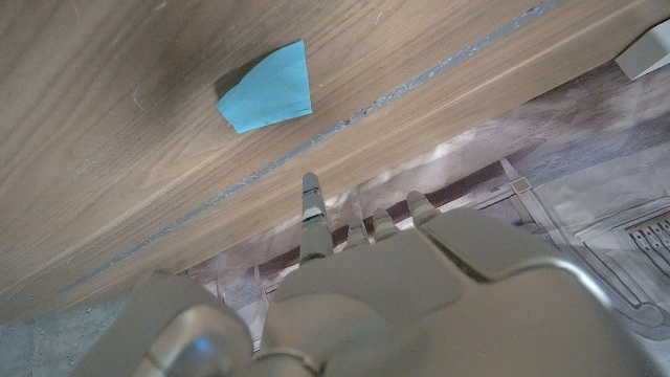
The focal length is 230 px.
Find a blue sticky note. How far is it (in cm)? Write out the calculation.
Location: (268, 100)
Opposite edges: (219, 100), (307, 76)
Apparent span = √((307 − 219)² + (100 − 76)²) = 91 px
Actual span ≈ 7.3 cm
Depth = focal length × actual span ÷ apparent span = 230 × 7.3 ÷ 91 = 18.5 cm
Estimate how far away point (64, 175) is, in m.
0.199
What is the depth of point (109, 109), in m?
0.161
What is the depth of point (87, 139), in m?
0.176
